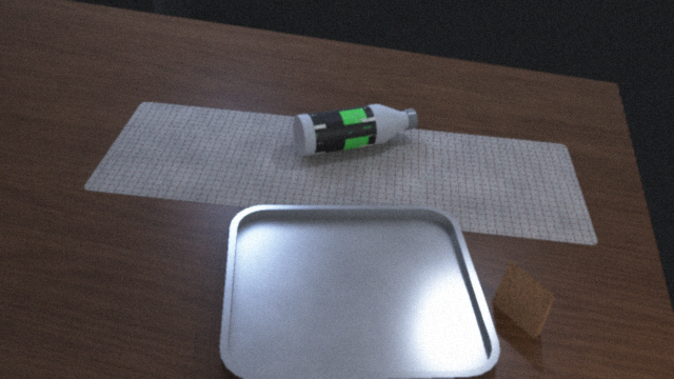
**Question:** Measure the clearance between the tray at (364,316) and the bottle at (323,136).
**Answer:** About 0.11 m.

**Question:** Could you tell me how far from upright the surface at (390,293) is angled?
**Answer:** About 90°.

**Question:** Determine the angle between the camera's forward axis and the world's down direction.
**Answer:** About 53°.

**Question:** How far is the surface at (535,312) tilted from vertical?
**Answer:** About 12°.

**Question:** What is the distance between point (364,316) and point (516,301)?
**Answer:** About 0.16 m.

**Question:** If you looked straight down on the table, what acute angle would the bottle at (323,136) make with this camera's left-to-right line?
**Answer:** About 20°.

